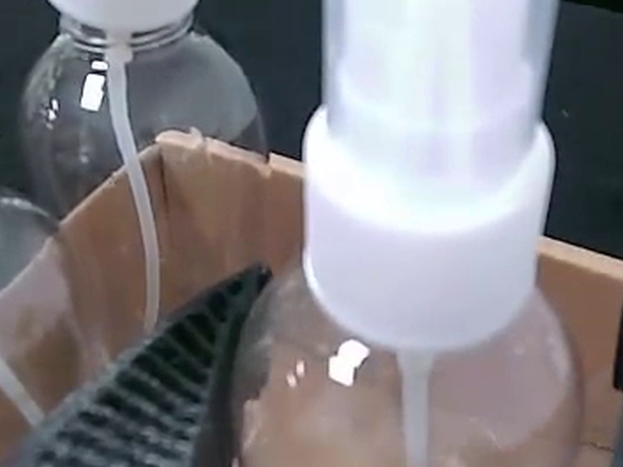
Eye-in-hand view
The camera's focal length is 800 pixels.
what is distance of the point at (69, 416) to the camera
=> around 9.7 centimeters
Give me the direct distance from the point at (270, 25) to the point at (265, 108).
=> around 4.4 centimeters
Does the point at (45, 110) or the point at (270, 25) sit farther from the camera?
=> the point at (270, 25)
